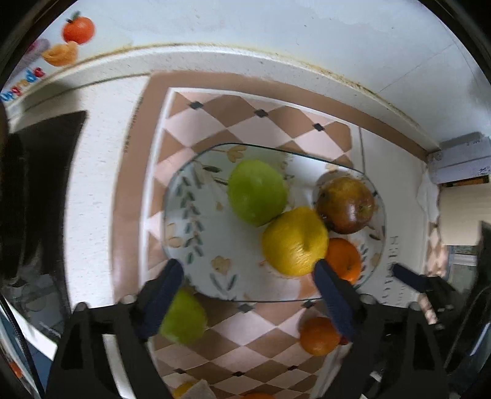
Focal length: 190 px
- If the robot finishes with the green fruit at pixel (180, 319) and moves on to the orange at pixel (344, 259), is its sideways motion in the image to the right or left?
- Right
- In a horizontally flipped copy of this photo, which side would the green apple at pixel (256, 191) be on compared with the green fruit at pixel (180, 319), left or right?
- Left
- If my eyes are on the green apple at pixel (256, 191) and I'm where the camera is, should I glance right or left to spot the orange at pixel (344, 259)?
- Right
